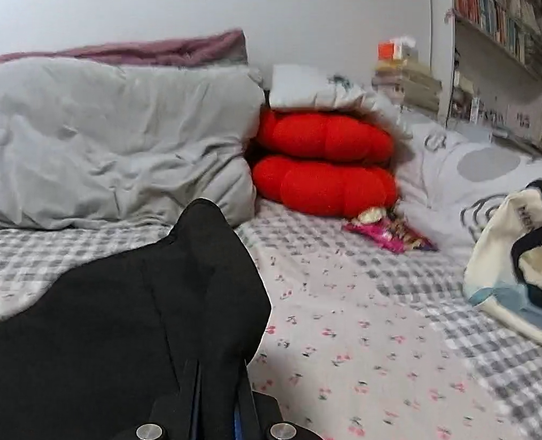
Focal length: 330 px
Looking through the camera, the red cushions at pixel (321, 160) are about 76.4cm away.
Between the sheet at pixel (403, 352) and the spot at (51, 203), the one closer to the camera is the sheet at pixel (403, 352).
Comparing how far the spot at (377, 219) and the spot at (269, 79) are from the camera, the nearer is the spot at (377, 219).
The scene depth at the spot at (154, 18) is 85.6cm.
Looking at the spot at (443, 402) and the spot at (313, 97), the one further back is the spot at (313, 97).
Measured from the camera, the spot at (13, 272) is 35.5cm away.
